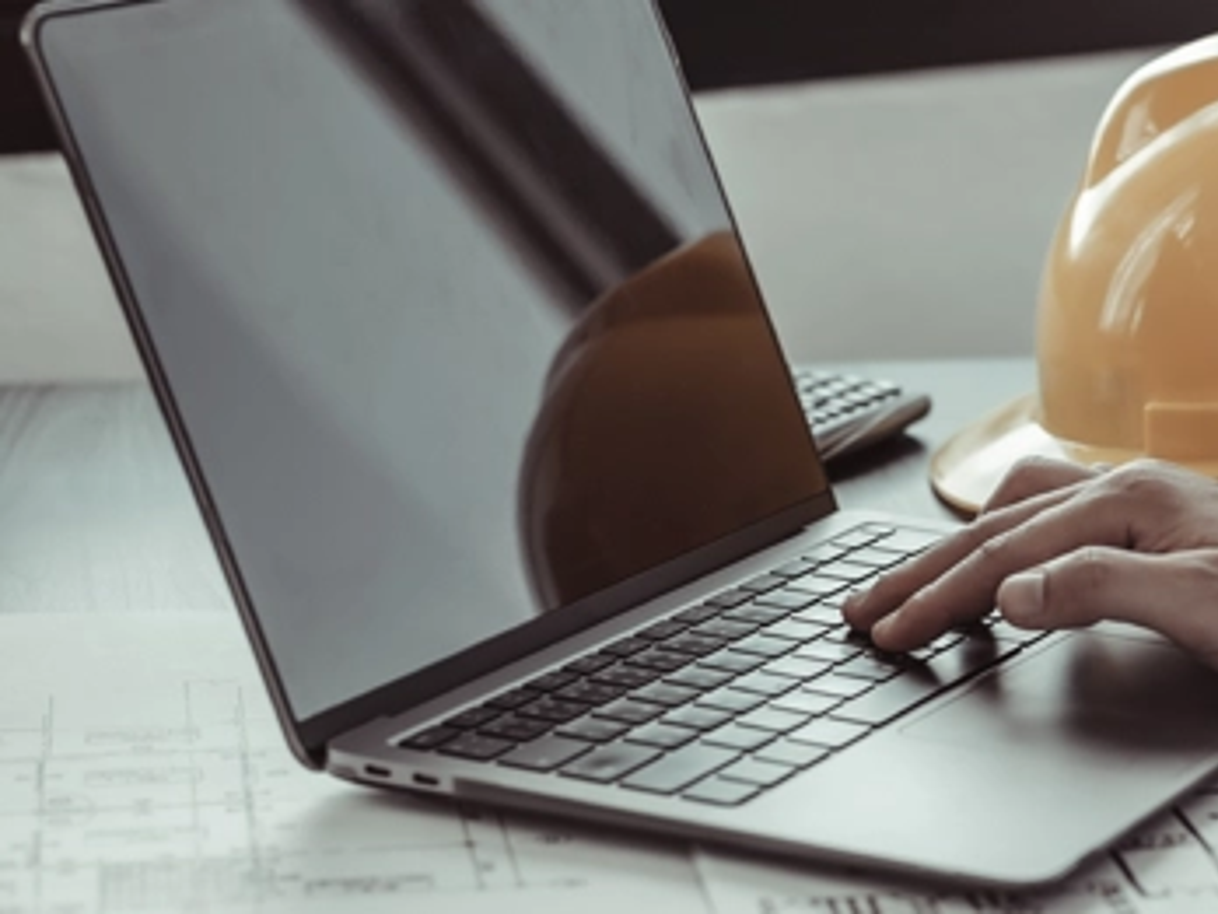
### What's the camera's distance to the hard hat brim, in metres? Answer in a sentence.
The camera is 1.335 metres from the hard hat brim.

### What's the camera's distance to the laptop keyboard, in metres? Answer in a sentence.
The camera is 1.023 metres from the laptop keyboard.

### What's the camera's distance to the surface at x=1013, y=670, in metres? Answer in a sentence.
The camera is 1.039 metres from the surface at x=1013, y=670.

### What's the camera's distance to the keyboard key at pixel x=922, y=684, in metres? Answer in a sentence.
The camera is 1.028 metres from the keyboard key at pixel x=922, y=684.

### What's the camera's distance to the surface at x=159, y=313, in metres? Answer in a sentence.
The camera is 0.977 metres from the surface at x=159, y=313.

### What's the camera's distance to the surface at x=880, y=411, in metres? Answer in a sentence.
The camera is 1.412 metres from the surface at x=880, y=411.

